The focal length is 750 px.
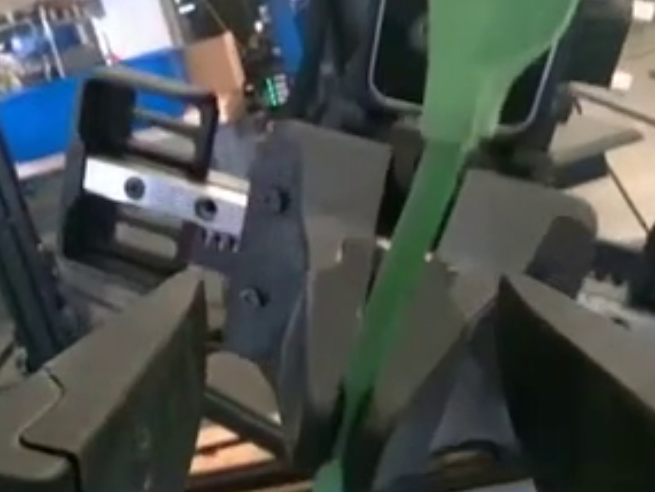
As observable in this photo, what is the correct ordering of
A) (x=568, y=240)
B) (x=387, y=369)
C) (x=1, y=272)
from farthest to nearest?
1. (x=1, y=272)
2. (x=568, y=240)
3. (x=387, y=369)

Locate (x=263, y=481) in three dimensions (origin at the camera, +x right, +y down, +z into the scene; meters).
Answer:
(-0.062, 0.222, 0.718)

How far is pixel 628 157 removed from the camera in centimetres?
414.6

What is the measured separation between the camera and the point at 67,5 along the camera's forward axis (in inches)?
179.02

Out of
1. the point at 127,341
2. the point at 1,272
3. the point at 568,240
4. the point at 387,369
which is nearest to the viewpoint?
the point at 127,341

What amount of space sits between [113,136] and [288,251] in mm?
57

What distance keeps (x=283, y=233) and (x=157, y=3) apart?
4847 mm

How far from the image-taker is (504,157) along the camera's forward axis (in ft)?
0.679

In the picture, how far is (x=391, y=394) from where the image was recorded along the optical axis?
12.9cm

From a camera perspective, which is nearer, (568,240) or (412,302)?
(412,302)

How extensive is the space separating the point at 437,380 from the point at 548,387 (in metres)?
0.043

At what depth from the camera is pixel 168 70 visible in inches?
90.45

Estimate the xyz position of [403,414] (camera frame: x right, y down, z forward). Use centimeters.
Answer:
(1.2, 2.8, 12.7)

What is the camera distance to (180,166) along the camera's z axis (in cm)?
19.8

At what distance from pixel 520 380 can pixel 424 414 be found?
0.035 m

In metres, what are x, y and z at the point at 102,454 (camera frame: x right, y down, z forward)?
(-0.020, 0.018, 0.065)

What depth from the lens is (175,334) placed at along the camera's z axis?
0.281ft

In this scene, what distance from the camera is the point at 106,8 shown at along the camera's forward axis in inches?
180.33

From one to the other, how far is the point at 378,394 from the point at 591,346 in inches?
2.06

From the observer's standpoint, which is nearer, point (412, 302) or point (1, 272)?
point (412, 302)

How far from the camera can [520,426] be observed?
0.100 meters

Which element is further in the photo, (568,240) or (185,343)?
(568,240)

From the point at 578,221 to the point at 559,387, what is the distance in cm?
8.7
